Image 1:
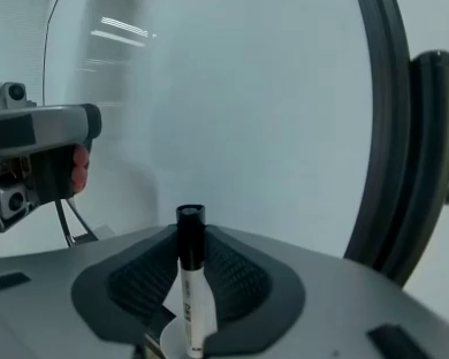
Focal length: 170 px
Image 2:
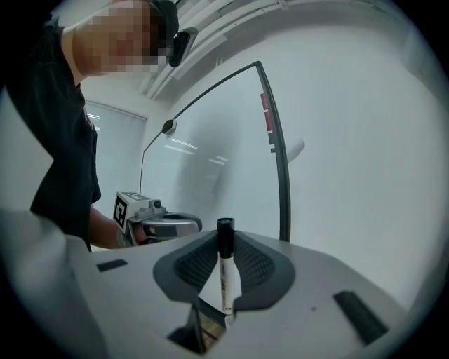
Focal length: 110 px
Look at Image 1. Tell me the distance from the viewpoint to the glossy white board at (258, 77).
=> I'd estimate 9.9 cm.
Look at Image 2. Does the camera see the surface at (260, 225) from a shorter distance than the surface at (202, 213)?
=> Yes.
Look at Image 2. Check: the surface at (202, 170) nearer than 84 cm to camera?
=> Yes.
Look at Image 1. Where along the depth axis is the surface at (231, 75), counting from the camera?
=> That's 10.7 cm.
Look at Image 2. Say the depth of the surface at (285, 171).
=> 19.5 cm from the camera.
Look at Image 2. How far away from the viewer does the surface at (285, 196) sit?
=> Its depth is about 19.0 cm.
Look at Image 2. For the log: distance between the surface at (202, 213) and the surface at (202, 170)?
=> 14.4 cm or so.
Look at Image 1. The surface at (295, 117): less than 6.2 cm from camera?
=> No.
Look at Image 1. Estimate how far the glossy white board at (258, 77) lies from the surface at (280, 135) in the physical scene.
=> Roughly 3.9 cm.
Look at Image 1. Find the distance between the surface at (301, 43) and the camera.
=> The camera is 8.0 cm from the surface at (301, 43).
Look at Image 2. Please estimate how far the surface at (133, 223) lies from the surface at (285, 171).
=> I'd say 31.7 cm.
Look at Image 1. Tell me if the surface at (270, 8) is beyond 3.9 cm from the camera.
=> Yes.
